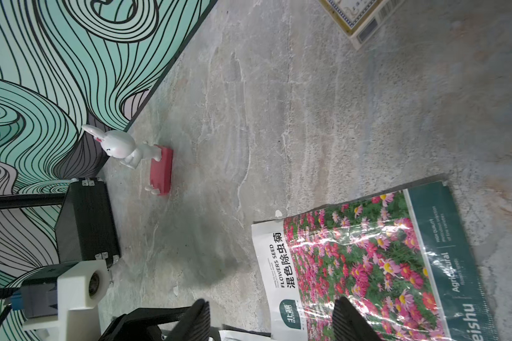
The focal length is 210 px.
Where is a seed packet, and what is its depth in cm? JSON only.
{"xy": [382, 249], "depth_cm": 16.0}
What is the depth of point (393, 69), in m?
0.152
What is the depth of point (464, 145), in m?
0.131
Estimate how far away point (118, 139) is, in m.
0.285
